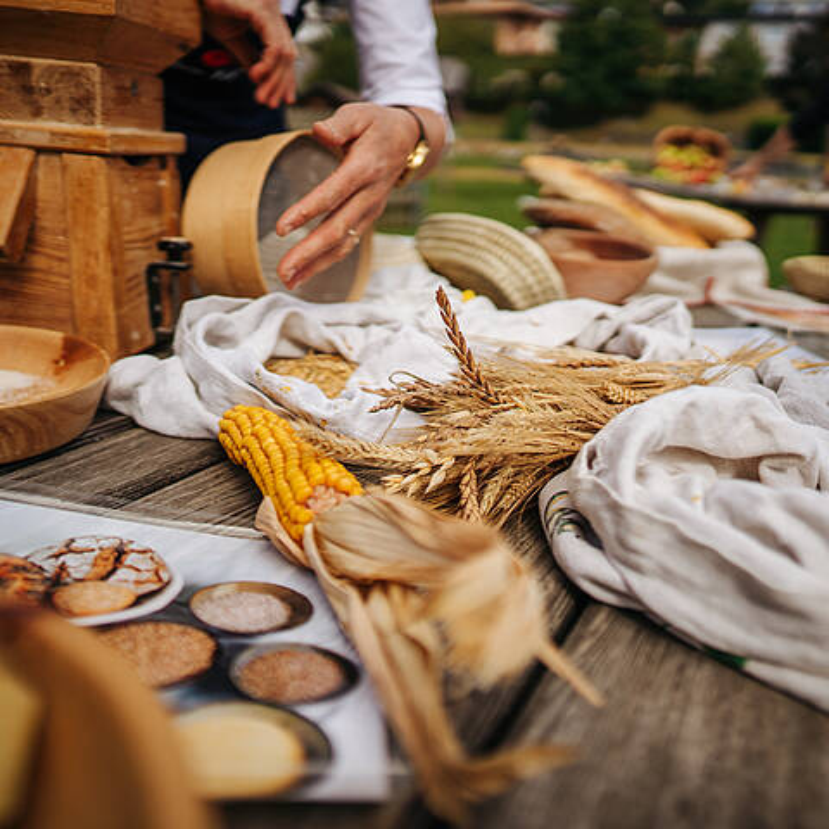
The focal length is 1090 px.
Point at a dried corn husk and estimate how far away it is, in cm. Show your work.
Pixel: (432, 627)
Opposite edges: (356, 496), (518, 776)
Size in pixels = sqrt((518 - 356)^2 + (776 - 496)^2) = 323 px
Actual size ≈ 19.7 cm
Distance from the camera = focal length * actual size / size in pixels = 1090 * 19.7 / 323 = 66.5 cm
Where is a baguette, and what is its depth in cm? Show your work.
Pixel: (608, 197)
Opposite edges: (525, 156), (707, 246)
Size in pixels = sqrt((707 - 525)^2 + (246 - 156)^2) = 203 px
Actual size ≈ 32.4 cm
Distance from the camera = focal length * actual size / size in pixels = 1090 * 32.4 / 203 = 174.0 cm
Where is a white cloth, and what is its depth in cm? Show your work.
Pixel: (365, 341)
Opposite edges: (111, 377), (686, 310)
Size in pixels = sqrt((686 - 111)^2 + (377 - 310)^2) = 579 px
Actual size ≈ 56.5 cm
Distance from the camera = focal length * actual size / size in pixels = 1090 * 56.5 / 579 = 106.4 cm
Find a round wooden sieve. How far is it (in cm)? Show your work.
Pixel: (253, 216)
Opposite edges: (213, 152), (325, 301)
Size in pixels = sqrt((325 - 213)^2 + (301 - 152)^2) = 186 px
Actual size ≈ 19.6 cm
Distance from the camera = focal length * actual size / size in pixels = 1090 * 19.6 / 186 = 114.9 cm
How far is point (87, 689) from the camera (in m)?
0.562
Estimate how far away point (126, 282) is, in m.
1.073
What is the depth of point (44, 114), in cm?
103.5
